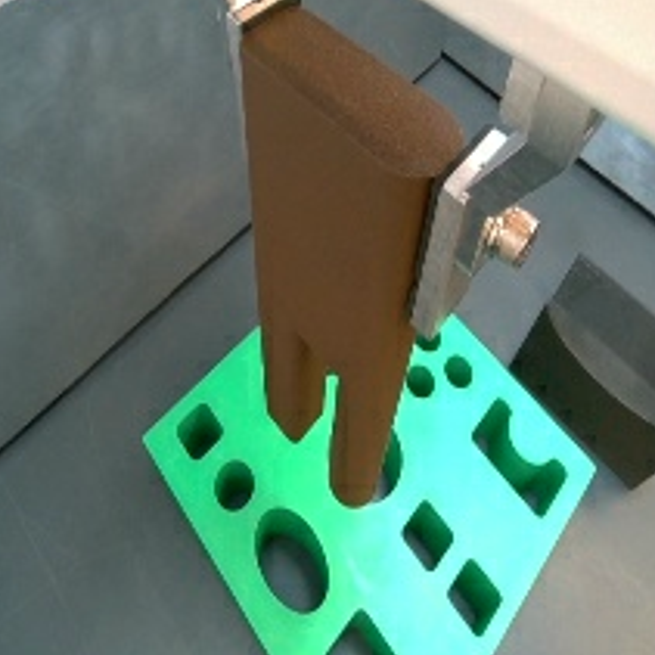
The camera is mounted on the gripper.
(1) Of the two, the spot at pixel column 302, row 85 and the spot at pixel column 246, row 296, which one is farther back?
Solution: the spot at pixel column 246, row 296
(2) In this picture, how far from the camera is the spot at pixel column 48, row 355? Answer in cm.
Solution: 38.9 cm
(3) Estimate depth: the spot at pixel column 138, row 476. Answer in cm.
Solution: 38.2 cm
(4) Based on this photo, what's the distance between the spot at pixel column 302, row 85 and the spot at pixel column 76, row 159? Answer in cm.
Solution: 33.0 cm
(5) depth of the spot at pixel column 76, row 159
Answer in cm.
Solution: 38.6 cm
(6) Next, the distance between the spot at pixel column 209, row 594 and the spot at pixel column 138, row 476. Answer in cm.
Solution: 9.1 cm
